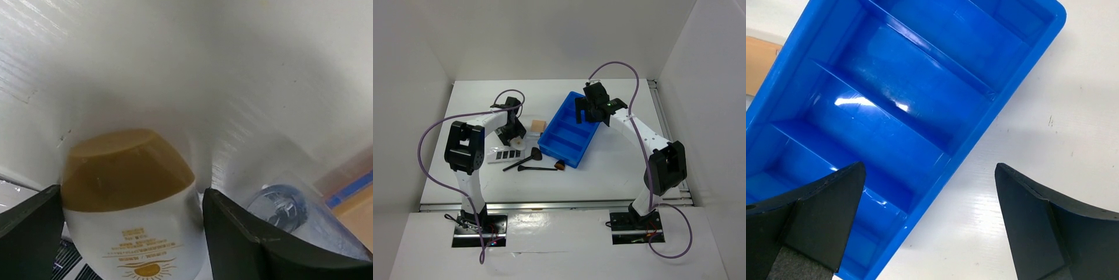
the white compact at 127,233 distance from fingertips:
0.9 in
